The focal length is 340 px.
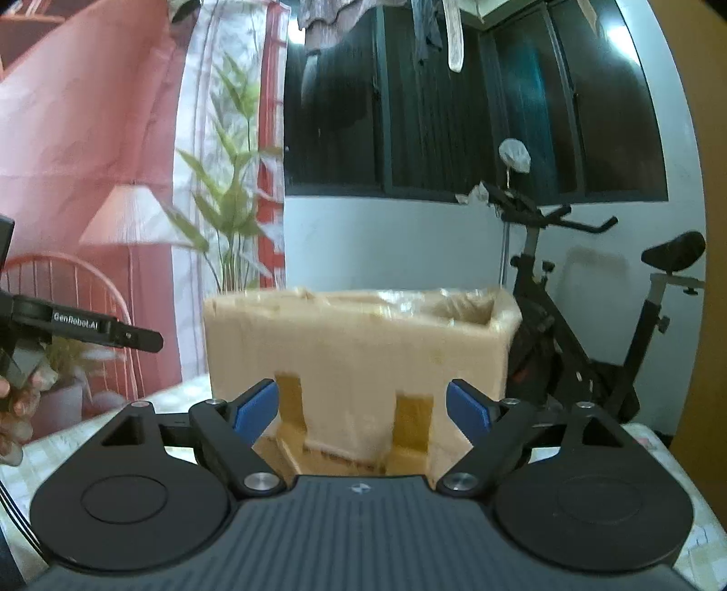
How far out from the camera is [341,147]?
1477 millimetres

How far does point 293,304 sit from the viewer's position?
0.891 ft

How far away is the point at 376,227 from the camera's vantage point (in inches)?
54.90

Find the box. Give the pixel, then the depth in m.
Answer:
(358,359), 0.248 m

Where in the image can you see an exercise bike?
[561, 327]

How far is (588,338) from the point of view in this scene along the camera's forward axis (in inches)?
47.19

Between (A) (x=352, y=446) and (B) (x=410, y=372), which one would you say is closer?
(B) (x=410, y=372)

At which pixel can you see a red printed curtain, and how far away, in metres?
(91, 136), 0.435 metres

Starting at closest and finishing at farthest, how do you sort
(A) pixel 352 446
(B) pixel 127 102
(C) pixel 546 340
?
(A) pixel 352 446 < (B) pixel 127 102 < (C) pixel 546 340

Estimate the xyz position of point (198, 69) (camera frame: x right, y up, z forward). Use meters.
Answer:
(-0.404, 0.578, 0.626)

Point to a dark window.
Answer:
[454,100]

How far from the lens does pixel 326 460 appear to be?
27.7 cm

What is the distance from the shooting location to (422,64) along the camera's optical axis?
1.153 meters

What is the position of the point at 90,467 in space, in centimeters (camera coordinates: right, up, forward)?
(-5.7, -3.5, 4.8)

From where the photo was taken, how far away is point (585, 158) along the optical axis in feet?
4.056

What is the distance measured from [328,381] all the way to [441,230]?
1.374 meters

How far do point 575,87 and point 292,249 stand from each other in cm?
157.8

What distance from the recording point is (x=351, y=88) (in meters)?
1.448

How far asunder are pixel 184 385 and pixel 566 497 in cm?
75.2

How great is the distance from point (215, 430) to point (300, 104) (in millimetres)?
1637

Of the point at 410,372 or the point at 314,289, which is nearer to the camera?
the point at 410,372
